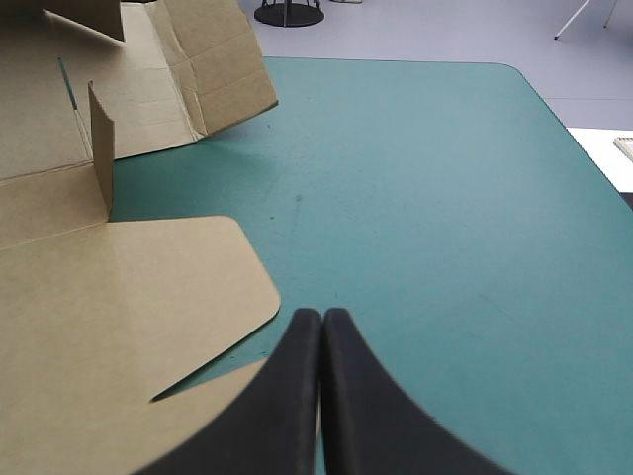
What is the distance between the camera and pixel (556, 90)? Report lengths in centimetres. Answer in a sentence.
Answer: The range from the camera to pixel (556, 90) is 230.9 centimetres.
